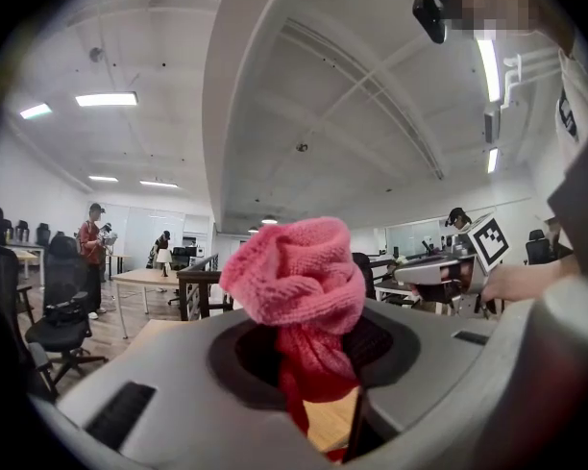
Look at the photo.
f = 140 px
### Point (422, 268) closer than 30 cm to the lens? Reply YES or NO.
YES

### Point (178, 258) closer than 500 cm to the lens? Reply YES or NO.
YES

### Point (378, 137) closer than 100 cm to the lens? Reply YES or NO.
NO

### Point (344, 97) closer than 300 cm to the lens? Reply YES or NO.
YES

### Point (369, 262) closer than 300 cm to the lens? Reply YES or NO.
YES

